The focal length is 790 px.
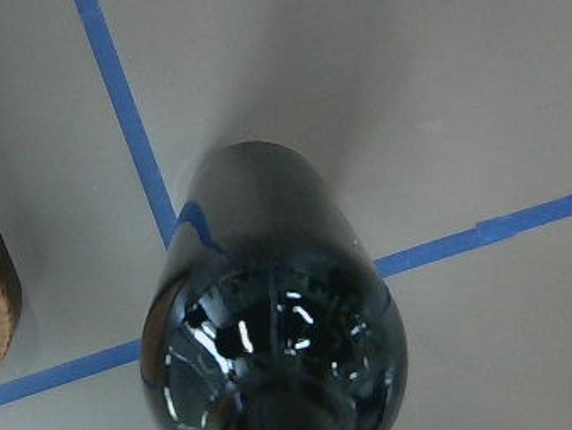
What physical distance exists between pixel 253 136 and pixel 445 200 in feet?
0.316

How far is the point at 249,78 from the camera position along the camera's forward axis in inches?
14.17

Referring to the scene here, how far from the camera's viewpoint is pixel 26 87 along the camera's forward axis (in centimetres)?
35.3

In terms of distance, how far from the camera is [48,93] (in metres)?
0.354

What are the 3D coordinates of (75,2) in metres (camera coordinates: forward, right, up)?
(0.346, -0.095, 0.096)

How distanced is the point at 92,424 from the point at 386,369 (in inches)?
9.30

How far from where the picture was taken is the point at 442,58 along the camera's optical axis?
0.364 metres

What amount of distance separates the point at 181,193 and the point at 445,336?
0.147 m

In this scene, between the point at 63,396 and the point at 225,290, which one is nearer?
the point at 225,290

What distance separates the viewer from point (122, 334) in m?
0.382

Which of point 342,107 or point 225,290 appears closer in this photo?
point 225,290

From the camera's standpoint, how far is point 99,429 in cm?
39.2

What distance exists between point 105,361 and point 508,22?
0.815 ft

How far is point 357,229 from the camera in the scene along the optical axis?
379 millimetres

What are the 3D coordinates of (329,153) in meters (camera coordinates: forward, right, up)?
(0.370, 0.020, 0.029)

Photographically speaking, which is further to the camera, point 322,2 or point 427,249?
point 427,249

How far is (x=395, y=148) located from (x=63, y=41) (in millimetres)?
160

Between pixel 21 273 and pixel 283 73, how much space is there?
15.7cm

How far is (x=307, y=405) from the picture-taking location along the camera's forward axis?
6.59 inches

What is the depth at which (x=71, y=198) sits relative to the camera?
36.6 cm

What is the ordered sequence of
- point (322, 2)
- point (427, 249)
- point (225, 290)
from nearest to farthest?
point (225, 290), point (322, 2), point (427, 249)

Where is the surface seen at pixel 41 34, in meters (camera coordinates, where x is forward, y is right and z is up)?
(0.348, -0.111, 0.082)

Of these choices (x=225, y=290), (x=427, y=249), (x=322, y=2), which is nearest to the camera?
(x=225, y=290)
